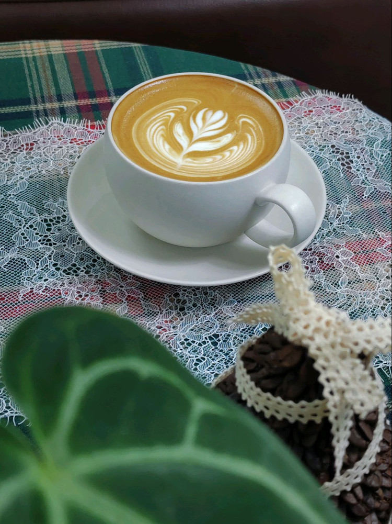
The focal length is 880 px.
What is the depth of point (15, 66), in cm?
68.8
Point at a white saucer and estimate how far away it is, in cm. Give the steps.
Pixel: (165, 255)
Edge pixels: (76, 226), (312, 234)
Apparent span = √((312 - 76)² + (234 - 226)²) = 236 px
True span ≈ 14.7 cm
Depth = focal length × true span / apparent span = 880 × 14.7 / 236 = 54.8 cm
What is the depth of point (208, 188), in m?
0.49
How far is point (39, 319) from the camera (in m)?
0.32
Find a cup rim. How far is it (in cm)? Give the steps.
Pixel: (193, 182)
Edge pixels: (106, 124), (287, 132)
Apparent span = √((287 - 106)² + (132 - 124)²) = 181 px
True span ≈ 10.8 cm
Depth = focal length × true span / apparent span = 880 × 10.8 / 181 = 52.5 cm
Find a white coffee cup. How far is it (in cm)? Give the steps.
Pixel: (210, 198)
Edge pixels: (109, 182), (315, 212)
Apparent span = √((315 - 109)² + (212 - 182)²) = 208 px
True span ≈ 12.0 cm
Depth = focal length × true span / apparent span = 880 × 12.0 / 208 = 50.8 cm
